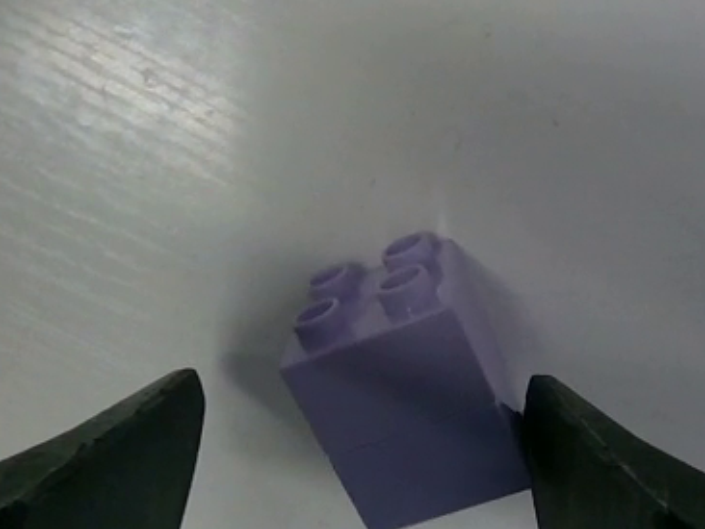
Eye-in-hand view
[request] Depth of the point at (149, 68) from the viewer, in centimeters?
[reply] Somewhere near 13.9cm.
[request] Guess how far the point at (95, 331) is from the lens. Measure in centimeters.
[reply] 16.1cm or so.
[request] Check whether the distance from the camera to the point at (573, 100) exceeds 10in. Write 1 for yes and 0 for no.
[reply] 0
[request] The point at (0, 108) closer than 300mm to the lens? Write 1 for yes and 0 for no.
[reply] 1
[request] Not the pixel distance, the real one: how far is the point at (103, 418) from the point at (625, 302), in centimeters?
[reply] The distance is about 9.9cm.
